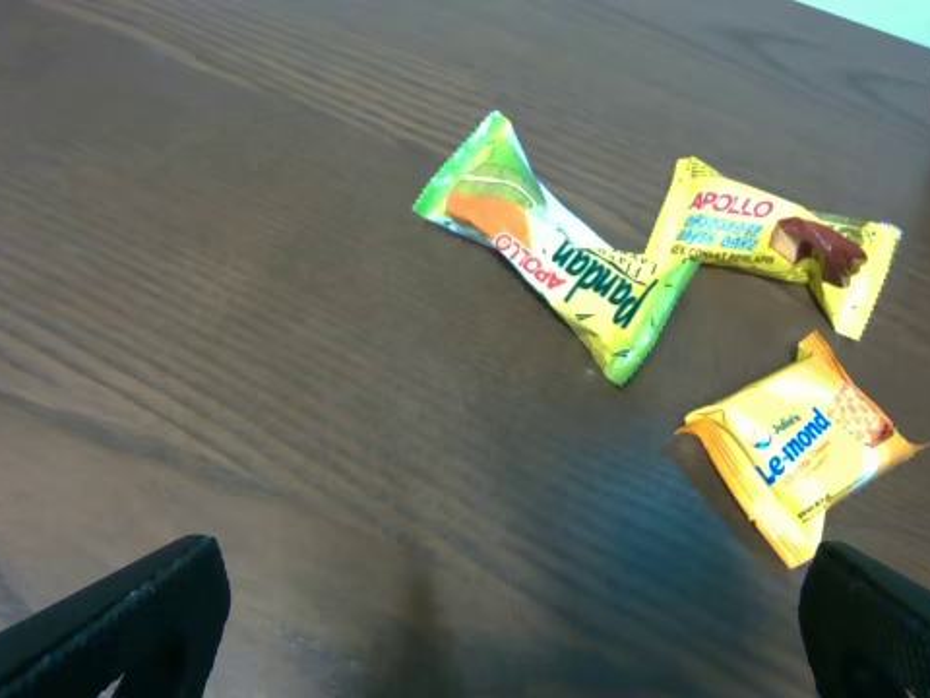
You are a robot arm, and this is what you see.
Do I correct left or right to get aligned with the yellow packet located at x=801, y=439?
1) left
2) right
2
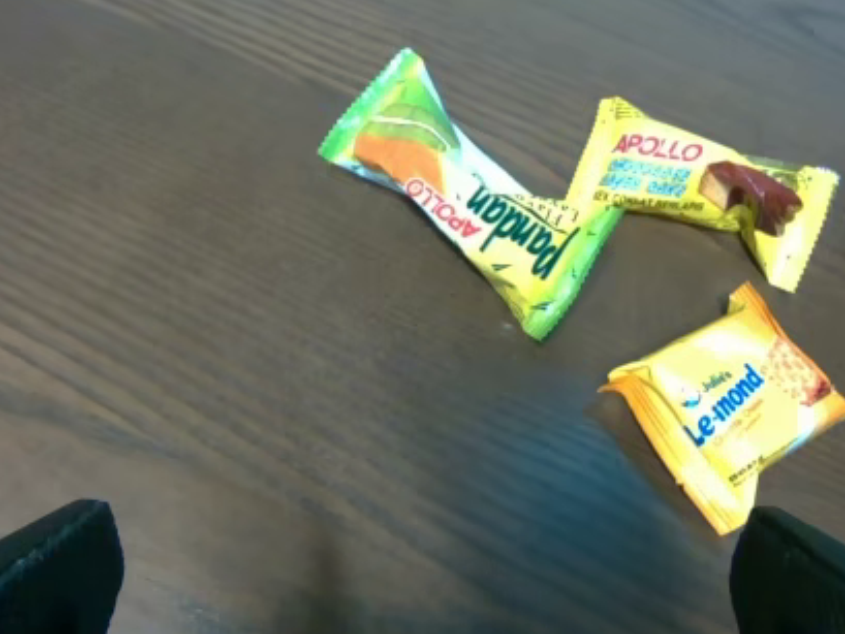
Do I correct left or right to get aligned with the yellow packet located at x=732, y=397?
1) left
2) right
2
